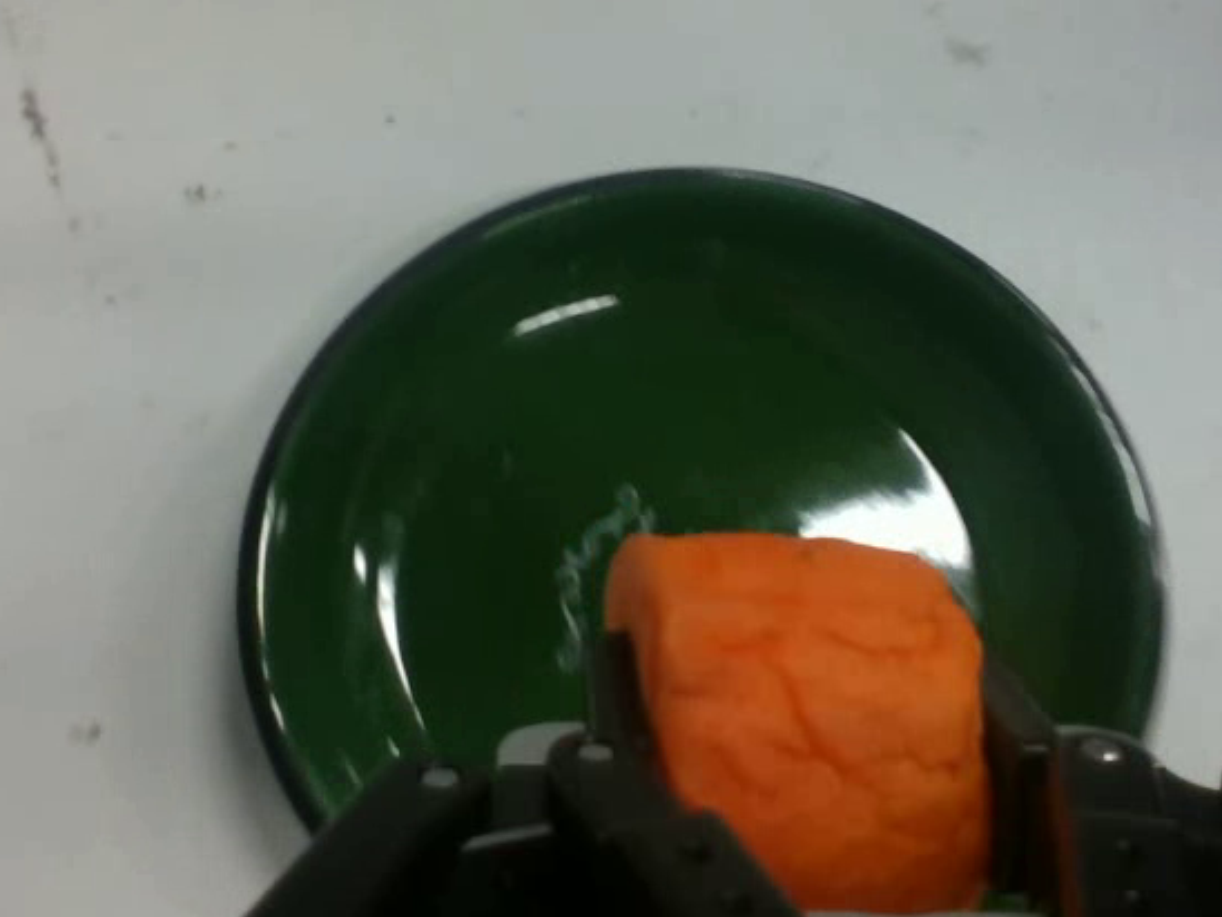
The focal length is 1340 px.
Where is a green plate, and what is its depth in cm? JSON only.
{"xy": [665, 351], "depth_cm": 35.9}
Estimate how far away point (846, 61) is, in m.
0.397
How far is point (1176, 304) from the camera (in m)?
0.367
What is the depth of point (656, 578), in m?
0.165
